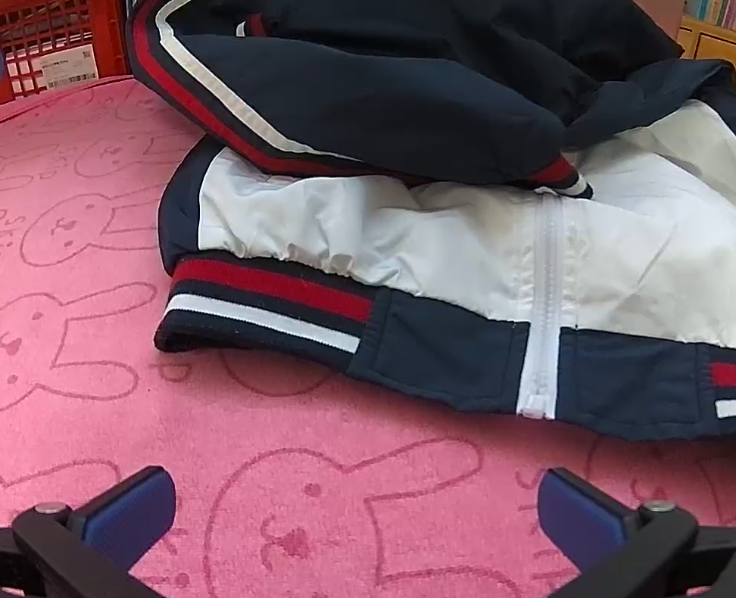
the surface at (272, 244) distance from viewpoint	9.8 inches
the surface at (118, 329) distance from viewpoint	9.7 inches
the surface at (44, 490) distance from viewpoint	7.2 inches
